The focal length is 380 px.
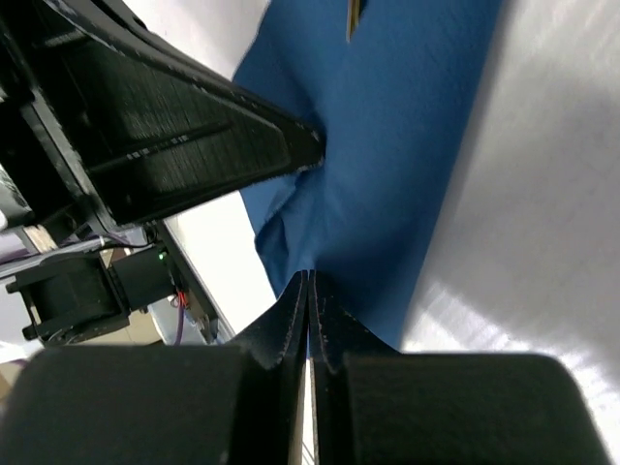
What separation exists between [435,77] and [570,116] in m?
0.03

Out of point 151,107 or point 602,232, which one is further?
point 151,107

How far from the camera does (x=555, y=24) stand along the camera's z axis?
77 millimetres

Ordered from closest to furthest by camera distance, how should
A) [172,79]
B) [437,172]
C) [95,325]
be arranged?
[437,172]
[172,79]
[95,325]

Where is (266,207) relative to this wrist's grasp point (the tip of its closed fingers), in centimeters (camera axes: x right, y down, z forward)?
(-1.9, -2.9, 2.7)

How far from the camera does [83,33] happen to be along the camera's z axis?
115 mm

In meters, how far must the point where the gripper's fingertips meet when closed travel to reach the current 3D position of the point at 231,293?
0.18

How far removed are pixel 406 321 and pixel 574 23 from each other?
0.349ft

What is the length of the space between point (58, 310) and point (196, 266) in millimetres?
130

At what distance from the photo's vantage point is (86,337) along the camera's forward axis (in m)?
0.39

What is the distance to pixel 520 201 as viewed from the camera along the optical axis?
0.312ft

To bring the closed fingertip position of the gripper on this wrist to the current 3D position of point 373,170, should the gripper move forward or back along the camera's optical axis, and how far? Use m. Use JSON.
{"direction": "back", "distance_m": 0.032}

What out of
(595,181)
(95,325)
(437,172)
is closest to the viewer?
(595,181)

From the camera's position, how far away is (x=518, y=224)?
0.320 feet

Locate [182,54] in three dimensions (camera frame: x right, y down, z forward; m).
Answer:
(-0.044, -0.062, 0.130)

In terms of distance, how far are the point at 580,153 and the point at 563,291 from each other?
0.04 metres

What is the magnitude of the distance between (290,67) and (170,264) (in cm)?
31.5

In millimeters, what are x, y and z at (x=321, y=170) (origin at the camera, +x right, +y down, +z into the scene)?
(5, -23, 143)

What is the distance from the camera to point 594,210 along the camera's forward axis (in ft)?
0.27

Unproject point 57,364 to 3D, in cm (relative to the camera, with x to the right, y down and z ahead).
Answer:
(-2.1, 1.1, 3.1)

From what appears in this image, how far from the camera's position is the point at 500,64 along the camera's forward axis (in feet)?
0.29

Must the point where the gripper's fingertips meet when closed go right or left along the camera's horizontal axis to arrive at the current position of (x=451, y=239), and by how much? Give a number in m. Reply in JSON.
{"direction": "right", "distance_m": 0.046}

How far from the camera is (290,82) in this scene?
0.15m

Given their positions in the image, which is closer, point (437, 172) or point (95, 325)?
point (437, 172)

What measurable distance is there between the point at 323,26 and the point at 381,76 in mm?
40

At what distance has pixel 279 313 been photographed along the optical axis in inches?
3.86
